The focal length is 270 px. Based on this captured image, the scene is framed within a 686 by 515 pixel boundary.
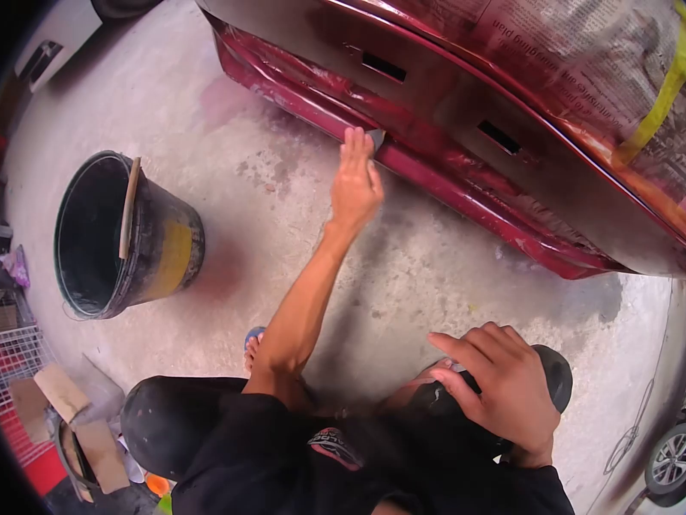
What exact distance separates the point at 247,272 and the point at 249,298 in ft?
0.21

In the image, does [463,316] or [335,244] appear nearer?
[335,244]

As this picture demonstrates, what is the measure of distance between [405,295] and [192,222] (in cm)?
55.8

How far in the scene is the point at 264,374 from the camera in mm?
317

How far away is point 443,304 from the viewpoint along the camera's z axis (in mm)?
642

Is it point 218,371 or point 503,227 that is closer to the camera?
point 503,227

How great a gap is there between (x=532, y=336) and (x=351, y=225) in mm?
697

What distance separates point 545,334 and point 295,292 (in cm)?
80.4

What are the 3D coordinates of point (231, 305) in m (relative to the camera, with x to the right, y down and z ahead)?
(-0.289, 0.119, 0.629)

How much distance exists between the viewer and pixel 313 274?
1.348ft

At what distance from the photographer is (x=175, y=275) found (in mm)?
490

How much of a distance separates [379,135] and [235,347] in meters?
0.59

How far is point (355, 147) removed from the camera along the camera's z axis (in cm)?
43.2

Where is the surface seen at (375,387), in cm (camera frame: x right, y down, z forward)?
(7.7, 32.8, 61.0)

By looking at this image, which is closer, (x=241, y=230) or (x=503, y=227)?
(x=503, y=227)

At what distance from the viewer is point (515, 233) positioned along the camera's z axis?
1.405 feet

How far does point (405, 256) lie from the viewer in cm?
65.1

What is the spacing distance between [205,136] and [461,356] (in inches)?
32.19

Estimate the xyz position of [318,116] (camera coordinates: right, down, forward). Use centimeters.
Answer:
(-5.0, -25.8, 43.7)

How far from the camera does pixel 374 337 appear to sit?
633mm

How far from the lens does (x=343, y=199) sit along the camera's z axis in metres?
0.43
